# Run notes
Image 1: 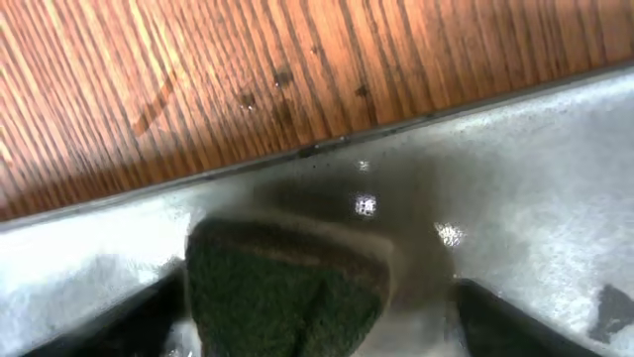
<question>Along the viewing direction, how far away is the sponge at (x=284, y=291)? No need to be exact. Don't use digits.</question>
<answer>eighty-five millimetres</answer>
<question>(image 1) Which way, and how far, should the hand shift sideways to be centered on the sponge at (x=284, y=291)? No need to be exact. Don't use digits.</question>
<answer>left: eight millimetres</answer>
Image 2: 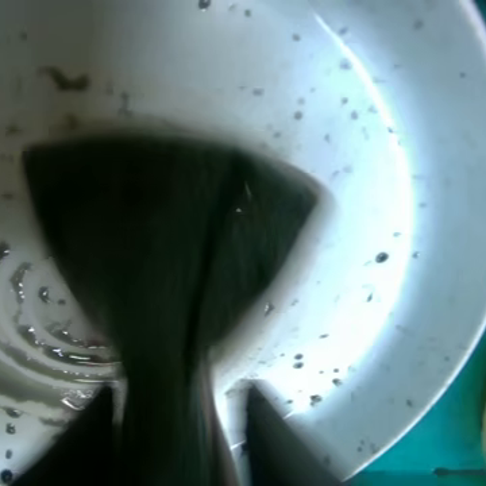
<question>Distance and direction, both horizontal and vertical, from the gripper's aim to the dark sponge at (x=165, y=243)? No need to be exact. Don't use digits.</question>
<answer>left: two millimetres, up: thirty-three millimetres</answer>
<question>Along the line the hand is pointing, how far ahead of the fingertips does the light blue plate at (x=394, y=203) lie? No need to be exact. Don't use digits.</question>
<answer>thirty millimetres</answer>
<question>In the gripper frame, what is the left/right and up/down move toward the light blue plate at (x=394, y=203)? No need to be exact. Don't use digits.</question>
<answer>right: fifty-four millimetres, up: thirty-four millimetres</answer>
